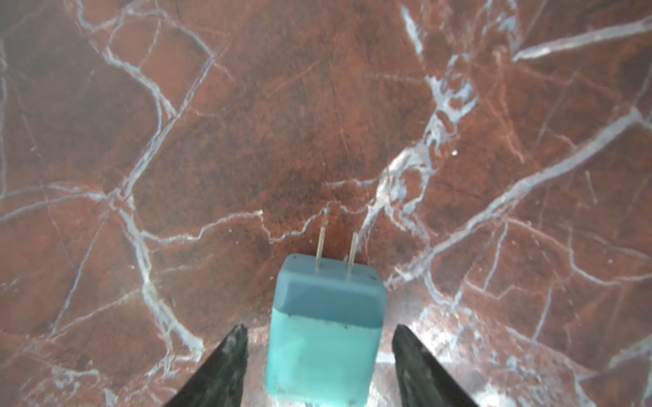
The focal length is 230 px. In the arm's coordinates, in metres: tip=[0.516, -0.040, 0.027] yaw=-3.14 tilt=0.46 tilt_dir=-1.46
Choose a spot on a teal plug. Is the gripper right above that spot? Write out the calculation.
Teal plug: at (331, 294)
Where the gripper would land: (314, 336)
Error right in the image ≈ 0.007 m
Error up in the image ≈ 0.020 m
Image right, in the arm's axes = (cos(yaw), sin(yaw)) = (cos(-3.14), sin(-3.14)) = (-1.000, -0.002)
Image up, in the arm's axes = (-sin(yaw), cos(yaw)) = (0.002, -1.000)
Move = error right × image right + error up × image up = 0.007 × (-1.000, -0.002) + 0.020 × (0.002, -1.000) = (-0.007, -0.020) m
New position = tip + move = (0.516, -0.040) + (-0.007, -0.020) = (0.509, -0.060) m
Length of the move = √((-0.007)² + (-0.020)²) = 0.021 m
Lined up (within 0.02 m)? 0.021 ≥ 0.02, so no
